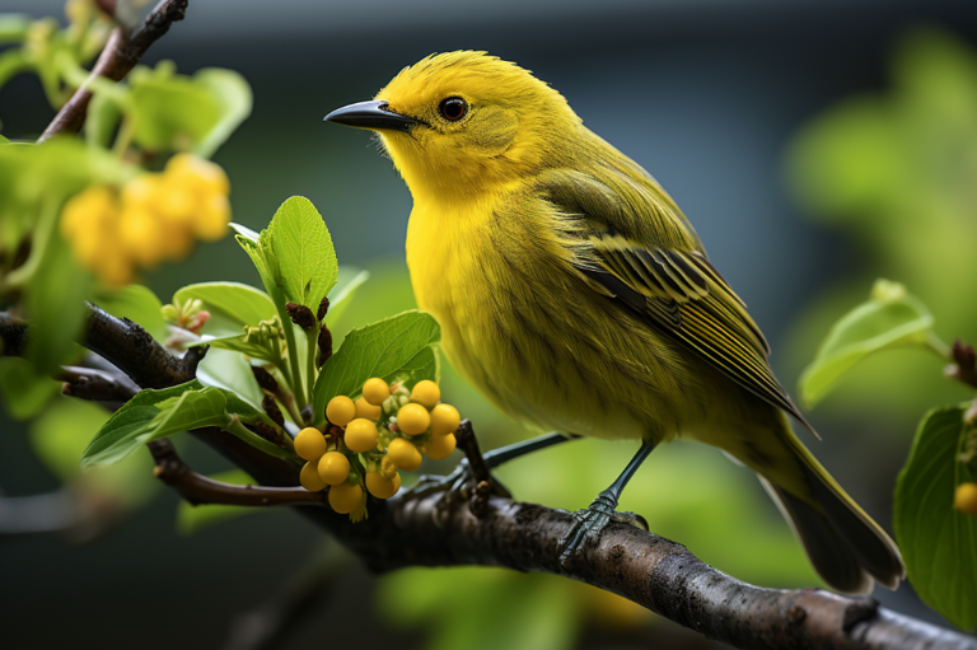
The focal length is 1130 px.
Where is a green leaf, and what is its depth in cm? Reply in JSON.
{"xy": [173, 420], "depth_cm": 19.1}
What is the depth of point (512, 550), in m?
0.25
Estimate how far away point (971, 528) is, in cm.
23.8
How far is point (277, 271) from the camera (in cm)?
20.7
